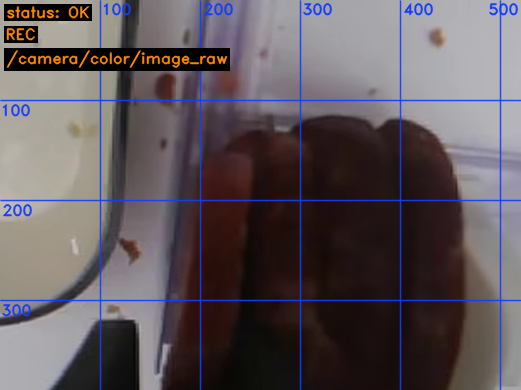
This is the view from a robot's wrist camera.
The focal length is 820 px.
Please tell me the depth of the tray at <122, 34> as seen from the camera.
139mm.
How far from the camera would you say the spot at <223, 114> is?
171mm.
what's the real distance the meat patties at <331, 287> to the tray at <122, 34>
56mm.
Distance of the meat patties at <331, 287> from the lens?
127mm.
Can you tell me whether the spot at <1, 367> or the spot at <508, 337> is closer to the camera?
The spot at <508, 337>.
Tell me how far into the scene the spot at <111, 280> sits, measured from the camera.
192mm.
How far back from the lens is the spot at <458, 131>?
176mm.
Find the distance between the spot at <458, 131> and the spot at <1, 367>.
124mm.
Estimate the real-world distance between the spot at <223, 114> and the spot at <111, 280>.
51mm.
